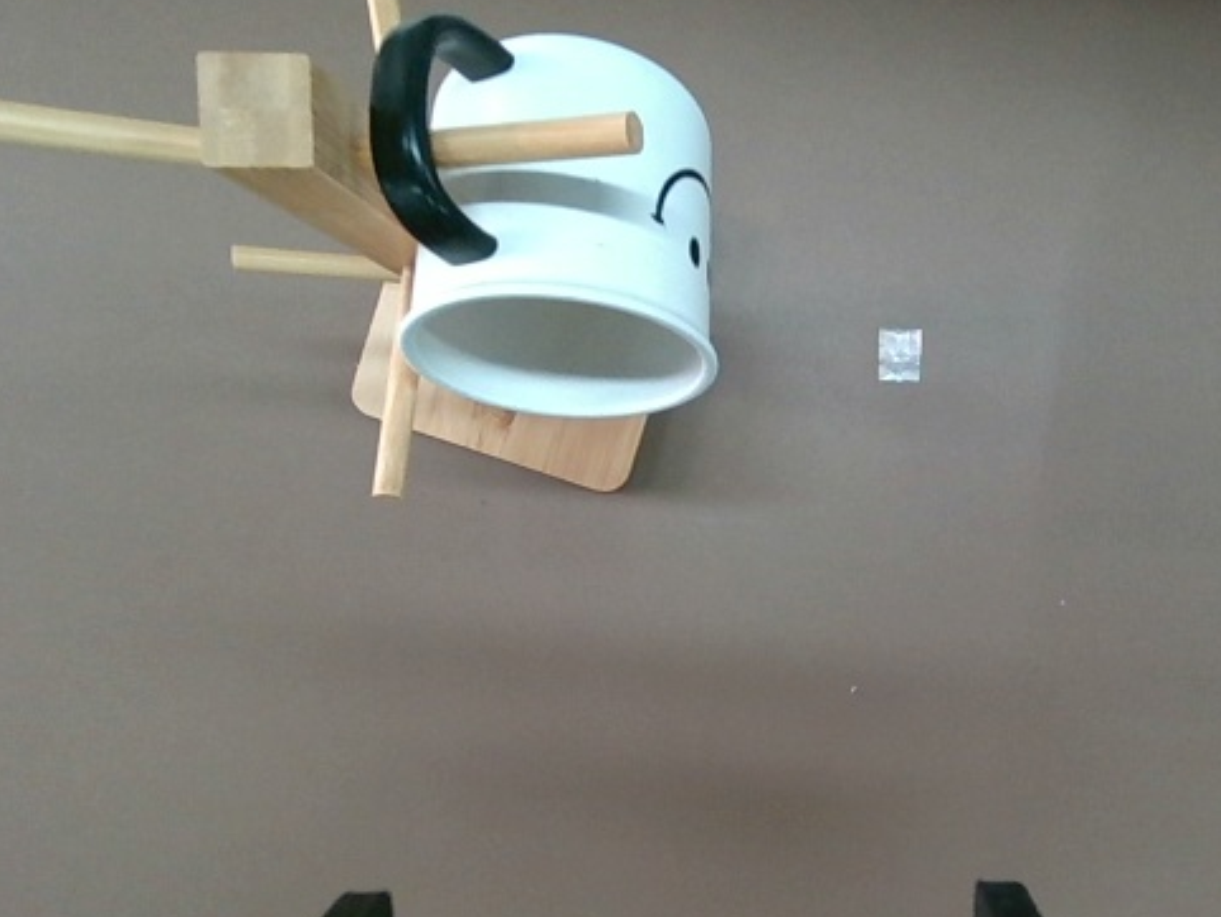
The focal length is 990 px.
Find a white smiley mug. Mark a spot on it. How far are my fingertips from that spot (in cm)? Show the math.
Where the fingertips would meet: at (691, 909), depth ≈ 16.4 cm
White smiley mug: at (561, 279), depth ≈ 26.0 cm
Ahead = object depth - fingertip depth = 26.0 - 16.4 = 9.6 cm
Right of the fingertips ≈ -4.0 cm
Down from the fingertips ≈ -13.1 cm
Total distance = √(ahead² + right² + down²) = √(9.6² + (-4.0)² + (-13.1)²) = 16.7 cm
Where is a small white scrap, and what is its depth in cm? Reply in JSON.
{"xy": [900, 343], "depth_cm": 56.4}
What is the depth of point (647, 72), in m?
0.287
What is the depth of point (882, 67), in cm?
55.2
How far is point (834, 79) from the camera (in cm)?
55.2
